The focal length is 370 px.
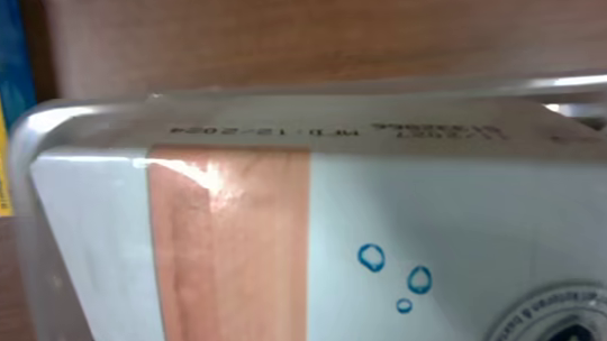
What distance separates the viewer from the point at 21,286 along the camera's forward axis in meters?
0.213

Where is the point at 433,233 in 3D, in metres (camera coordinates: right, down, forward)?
(0.019, 0.009, 0.052)

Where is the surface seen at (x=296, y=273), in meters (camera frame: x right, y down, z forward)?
(-0.001, 0.016, 0.056)

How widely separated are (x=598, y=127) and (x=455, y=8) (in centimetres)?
12.1

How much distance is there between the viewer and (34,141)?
19.5 centimetres

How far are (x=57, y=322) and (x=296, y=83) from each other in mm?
195

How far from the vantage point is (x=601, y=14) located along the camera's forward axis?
0.213m

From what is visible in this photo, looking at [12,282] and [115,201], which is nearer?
[115,201]

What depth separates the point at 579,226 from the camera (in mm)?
50

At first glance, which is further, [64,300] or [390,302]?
[64,300]

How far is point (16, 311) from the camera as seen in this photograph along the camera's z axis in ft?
0.703

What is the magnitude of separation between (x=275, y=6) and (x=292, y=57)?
0.029 metres

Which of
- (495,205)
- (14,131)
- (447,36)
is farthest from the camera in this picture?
(447,36)

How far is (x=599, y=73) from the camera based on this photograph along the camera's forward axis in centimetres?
21.8

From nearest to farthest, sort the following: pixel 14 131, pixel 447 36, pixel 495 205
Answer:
1. pixel 495 205
2. pixel 14 131
3. pixel 447 36

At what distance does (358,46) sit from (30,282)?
228 mm

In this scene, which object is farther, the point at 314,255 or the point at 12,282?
the point at 12,282

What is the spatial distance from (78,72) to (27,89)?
2.4 cm

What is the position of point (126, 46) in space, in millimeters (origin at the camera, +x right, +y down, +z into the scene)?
(-94, -66, 200)

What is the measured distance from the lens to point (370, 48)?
0.680 ft

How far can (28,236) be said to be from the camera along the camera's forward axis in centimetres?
20.7

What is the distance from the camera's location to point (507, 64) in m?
0.214

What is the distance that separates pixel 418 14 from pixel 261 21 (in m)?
0.090
